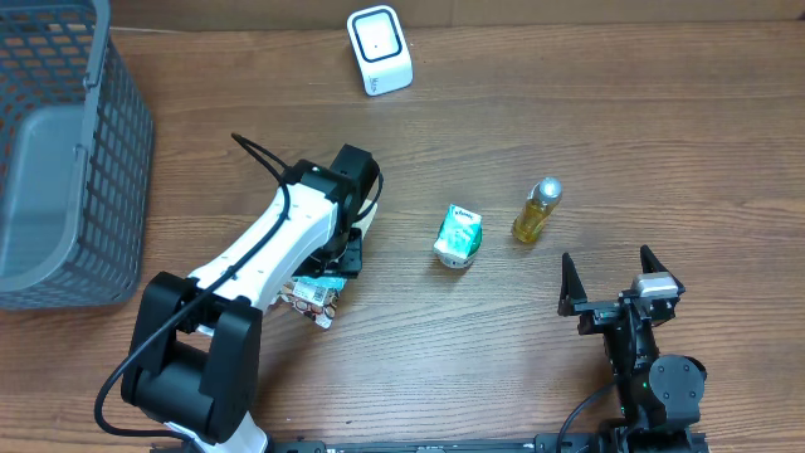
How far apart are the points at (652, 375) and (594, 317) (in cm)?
10.7
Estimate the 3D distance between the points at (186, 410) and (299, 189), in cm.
23.8
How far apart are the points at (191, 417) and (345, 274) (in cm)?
35.9
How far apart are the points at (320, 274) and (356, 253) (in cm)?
5.7
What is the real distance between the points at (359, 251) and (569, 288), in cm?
28.0
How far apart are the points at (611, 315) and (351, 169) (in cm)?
35.7
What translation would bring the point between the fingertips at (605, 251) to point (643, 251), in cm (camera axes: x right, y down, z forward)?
4.8, 0.0, -0.4
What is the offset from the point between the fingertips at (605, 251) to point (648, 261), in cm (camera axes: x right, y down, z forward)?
4.9, 1.2, -1.5
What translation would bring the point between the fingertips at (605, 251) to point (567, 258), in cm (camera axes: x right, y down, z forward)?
-5.2, 0.9, -1.0
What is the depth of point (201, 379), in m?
0.447
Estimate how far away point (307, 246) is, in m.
0.573
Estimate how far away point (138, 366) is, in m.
0.460
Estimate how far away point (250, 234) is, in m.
0.524
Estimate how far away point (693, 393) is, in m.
0.583
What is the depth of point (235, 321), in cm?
43.8
